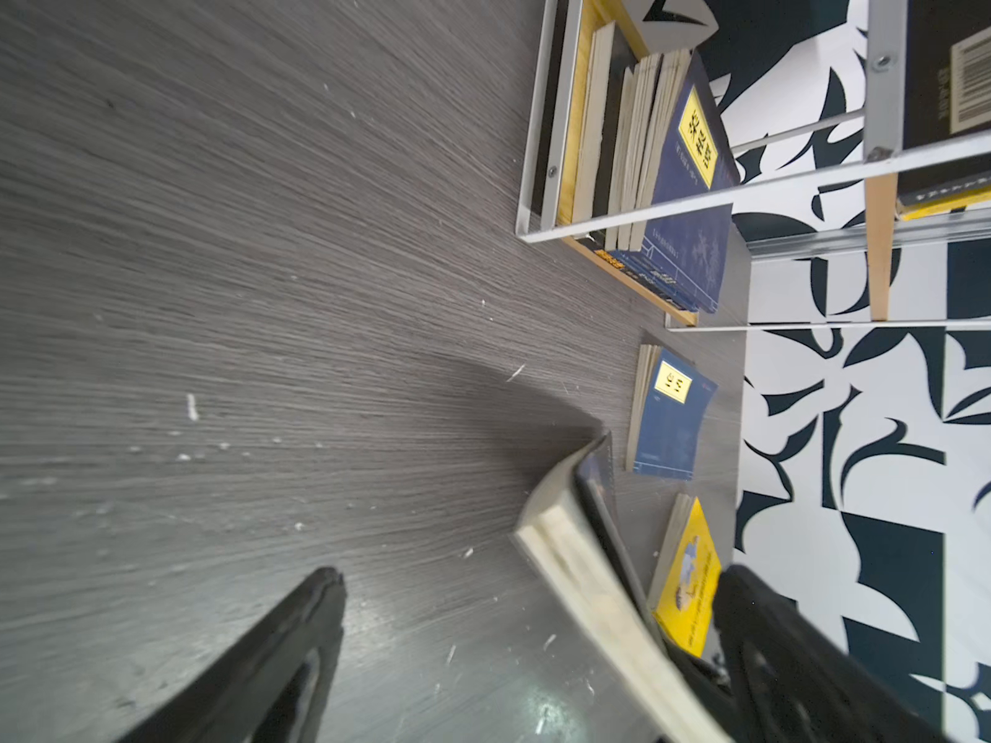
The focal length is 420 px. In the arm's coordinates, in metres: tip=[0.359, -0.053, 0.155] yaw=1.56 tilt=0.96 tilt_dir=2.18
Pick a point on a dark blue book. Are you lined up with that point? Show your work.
Dark blue book: at (675, 393)
Spot straight below the gripper: (283, 484)
Error right in the image ≈ 0.424 m
Error up in the image ≈ 0.021 m
Image right, in the arm's axes = (cos(yaw), sin(yaw)) = (cos(1.56), sin(1.56)) = (0.011, 1.000)
Image up, in the arm's axes = (-sin(yaw), cos(yaw)) = (-1.000, 0.011)
Move = error right * image right + error up * image up = 0.424 * (0.011, 1.000) + 0.021 * (-1.000, 0.011) = (-0.016, 0.424) m
Goal = tip + move = (0.359, -0.053) + (-0.016, 0.424) = (0.343, 0.371) m
Length of the move = sqrt((-0.016)^2 + 0.424^2) = 0.424 m
Lined up (within 0.02 m)? 0.424 >= 0.02, so no
